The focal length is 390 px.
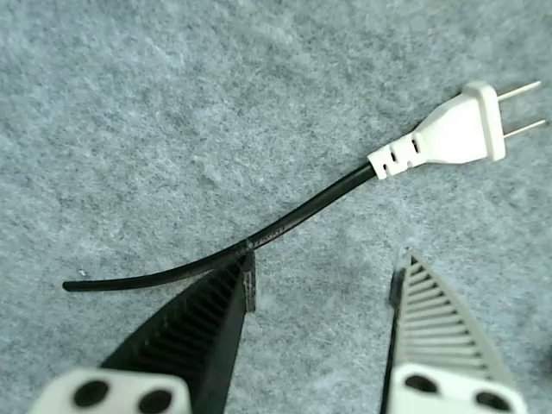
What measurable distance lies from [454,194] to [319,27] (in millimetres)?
73

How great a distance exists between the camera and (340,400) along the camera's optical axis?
18.3 cm

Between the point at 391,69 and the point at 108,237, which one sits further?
the point at 108,237

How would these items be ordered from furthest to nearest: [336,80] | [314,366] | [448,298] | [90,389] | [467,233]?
1. [314,366]
2. [467,233]
3. [336,80]
4. [448,298]
5. [90,389]

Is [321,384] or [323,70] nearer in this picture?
[323,70]

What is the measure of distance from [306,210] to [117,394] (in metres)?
0.085

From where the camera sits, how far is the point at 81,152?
133 millimetres

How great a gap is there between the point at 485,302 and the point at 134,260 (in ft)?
0.459

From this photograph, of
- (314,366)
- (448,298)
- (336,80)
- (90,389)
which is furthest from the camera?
(314,366)

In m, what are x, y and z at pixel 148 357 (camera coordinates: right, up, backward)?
(-0.027, -0.032, -0.084)

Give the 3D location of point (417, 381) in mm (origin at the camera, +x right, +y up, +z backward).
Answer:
(27, -34, -75)

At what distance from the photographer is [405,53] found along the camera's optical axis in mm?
118

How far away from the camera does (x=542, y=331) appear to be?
16.4 cm

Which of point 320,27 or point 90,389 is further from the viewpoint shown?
point 320,27

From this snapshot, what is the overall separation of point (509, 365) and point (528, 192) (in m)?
0.084

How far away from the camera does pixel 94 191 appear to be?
0.139 meters

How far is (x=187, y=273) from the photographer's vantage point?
15.1 cm

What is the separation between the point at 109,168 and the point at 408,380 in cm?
11.2

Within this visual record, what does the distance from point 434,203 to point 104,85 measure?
11.7 centimetres

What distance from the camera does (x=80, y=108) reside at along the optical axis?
126mm

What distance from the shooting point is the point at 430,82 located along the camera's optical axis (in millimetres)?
122

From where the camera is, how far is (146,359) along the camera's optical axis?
0.083m

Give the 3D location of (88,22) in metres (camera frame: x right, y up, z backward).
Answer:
(-0.056, 0.055, -0.116)
